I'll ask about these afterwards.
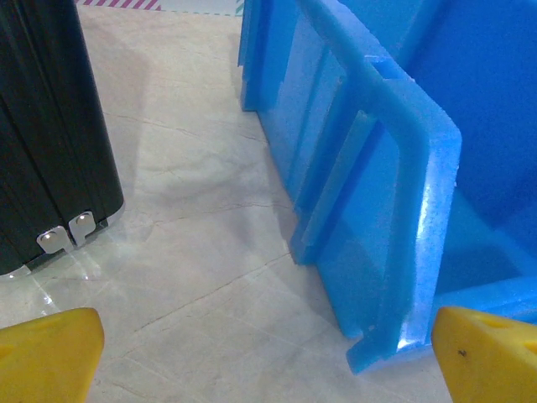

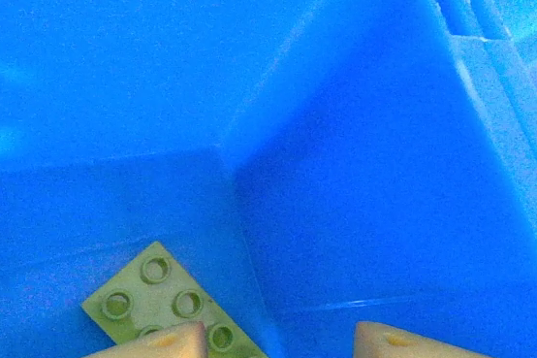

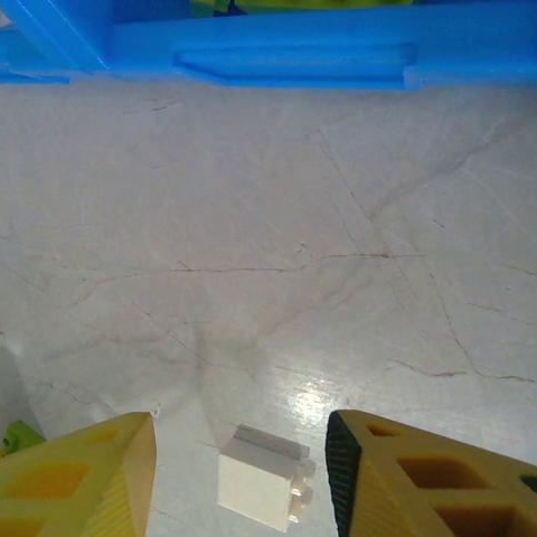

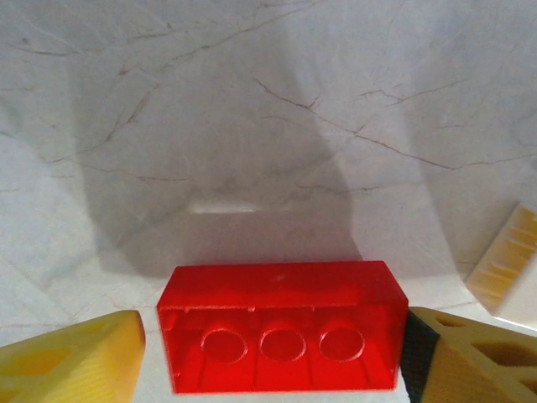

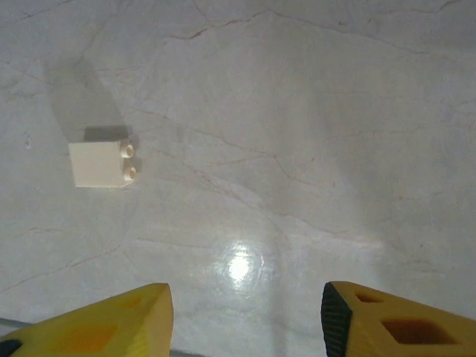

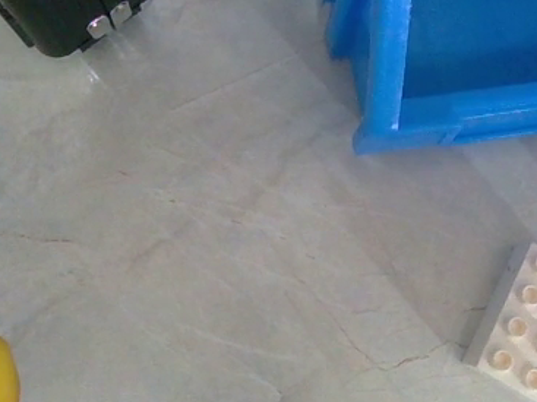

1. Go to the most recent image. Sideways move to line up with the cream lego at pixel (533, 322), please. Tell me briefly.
Just about 0.107 meters right.
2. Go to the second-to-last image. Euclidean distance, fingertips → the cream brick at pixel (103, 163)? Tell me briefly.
About 0.177 meters.
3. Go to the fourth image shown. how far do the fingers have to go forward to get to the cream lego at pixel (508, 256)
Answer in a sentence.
The cream lego at pixel (508, 256) is 0.010 meters ahead.
